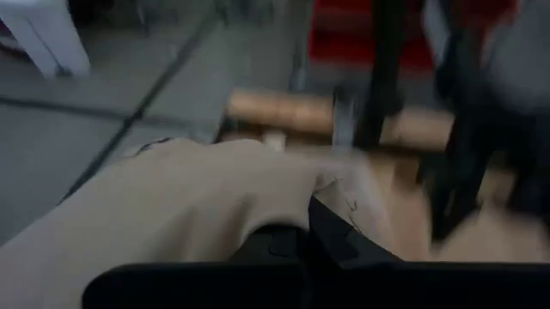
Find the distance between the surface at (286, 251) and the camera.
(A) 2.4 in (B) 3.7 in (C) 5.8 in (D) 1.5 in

A

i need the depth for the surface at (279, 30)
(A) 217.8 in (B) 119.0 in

B

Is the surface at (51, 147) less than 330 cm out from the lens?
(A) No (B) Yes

B

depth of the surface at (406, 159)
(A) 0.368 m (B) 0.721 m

B

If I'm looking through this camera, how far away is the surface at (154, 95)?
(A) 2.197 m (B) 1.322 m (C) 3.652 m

A

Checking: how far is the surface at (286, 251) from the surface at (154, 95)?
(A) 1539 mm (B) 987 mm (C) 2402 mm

C

